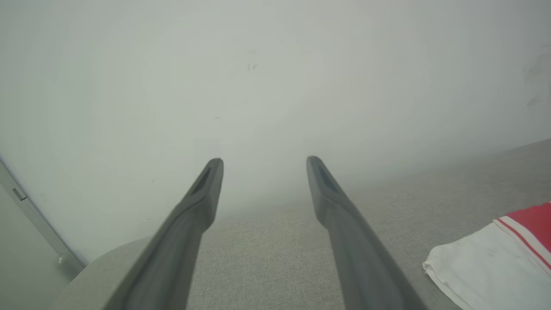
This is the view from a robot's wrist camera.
The surface at (433, 266) or the surface at (219, 273), which one's closer?
surface at (433, 266)
How far away from the viewer does the pale wall at (275, 85) sit? (in metres) Digits only.
0.482
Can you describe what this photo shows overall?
Two grey gripper fingers reach in from the bottom of the view over a grey, textured surface. A folded piece of fabric lies at the right edge, and a plain, pale wall fills the background.
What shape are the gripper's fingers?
They are long and narrow, tapering toward rounded tips.
What's the range from the camera to the garment at (486, 267)? (in metres) Digits only.
0.209
Which is closer to the camera if you compare the surface at (111, 45) and the surface at (102, 203)?
surface at (111, 45)
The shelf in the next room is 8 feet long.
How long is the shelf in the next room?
8 feet
